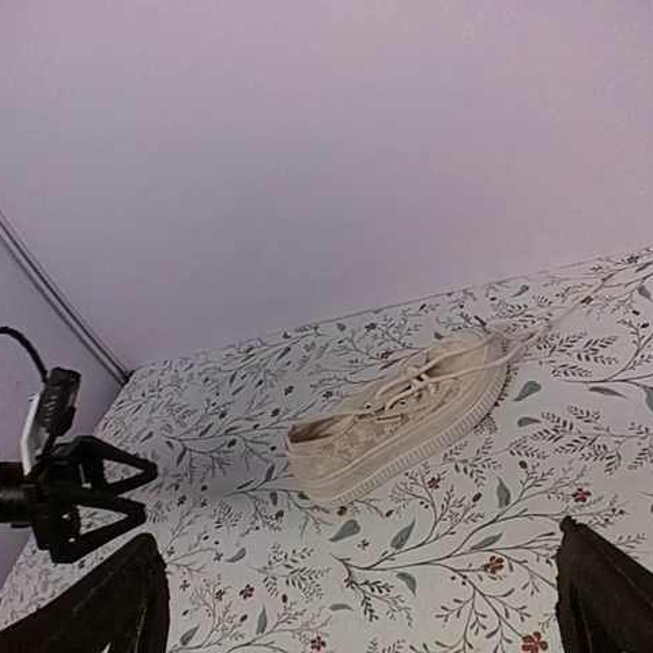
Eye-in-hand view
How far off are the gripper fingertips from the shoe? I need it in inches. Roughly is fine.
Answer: 14 inches.
